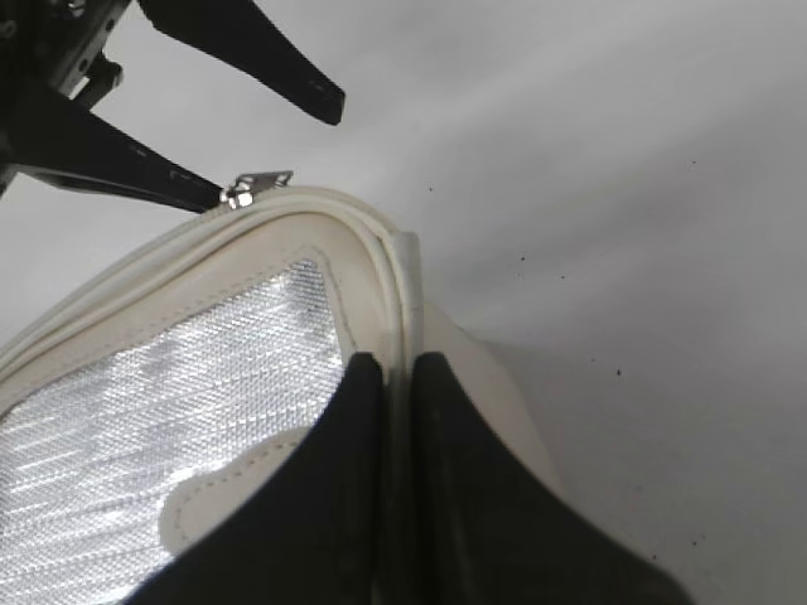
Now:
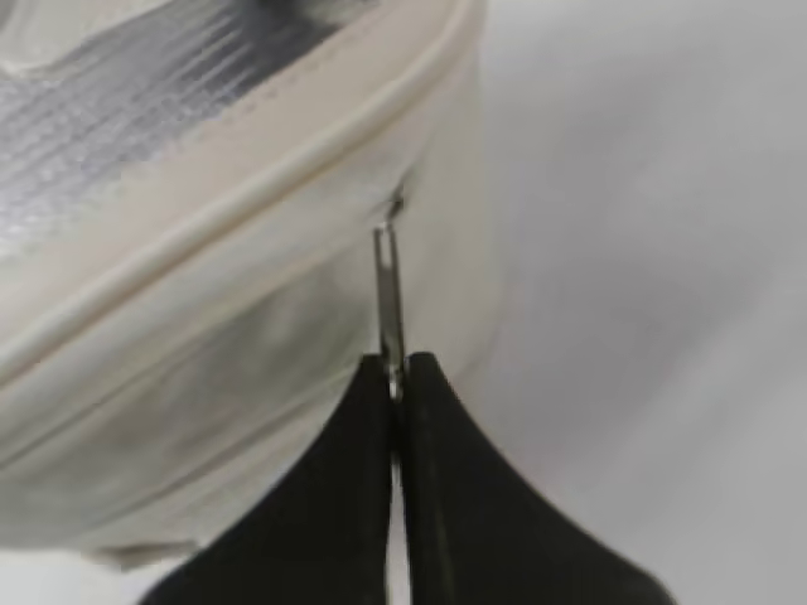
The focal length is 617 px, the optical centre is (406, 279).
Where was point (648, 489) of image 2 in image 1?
out of view
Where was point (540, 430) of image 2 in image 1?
out of view
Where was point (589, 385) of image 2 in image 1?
out of view
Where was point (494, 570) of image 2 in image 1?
on the gripper
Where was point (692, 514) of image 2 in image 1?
out of view
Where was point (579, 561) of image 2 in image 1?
on the gripper
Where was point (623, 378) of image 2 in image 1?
out of view
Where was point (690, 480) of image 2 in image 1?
out of view
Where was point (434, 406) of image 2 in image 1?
on the gripper
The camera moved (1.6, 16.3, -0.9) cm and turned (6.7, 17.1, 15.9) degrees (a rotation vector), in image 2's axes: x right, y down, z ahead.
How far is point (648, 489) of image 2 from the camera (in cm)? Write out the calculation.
Same point in image 1: out of view, so can't triangulate
Estimated depth: about 17.2 cm
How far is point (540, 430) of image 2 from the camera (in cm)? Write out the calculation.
Same point in image 1: out of view, so can't triangulate
Estimated depth: about 18.3 cm
